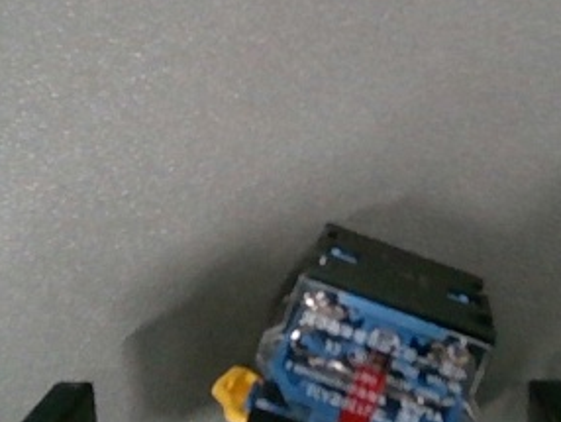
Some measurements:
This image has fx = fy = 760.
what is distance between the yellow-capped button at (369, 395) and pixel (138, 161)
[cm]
Approximately 6.2 centimetres.

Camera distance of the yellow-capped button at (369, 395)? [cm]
Approximately 12.3 centimetres.

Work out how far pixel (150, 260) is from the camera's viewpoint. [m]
Approximately 0.153 metres.

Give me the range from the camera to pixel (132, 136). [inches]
Approximately 5.8 inches.

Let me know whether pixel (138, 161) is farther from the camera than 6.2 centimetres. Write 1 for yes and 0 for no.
1

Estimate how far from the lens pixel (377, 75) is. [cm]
Approximately 13.6 centimetres.

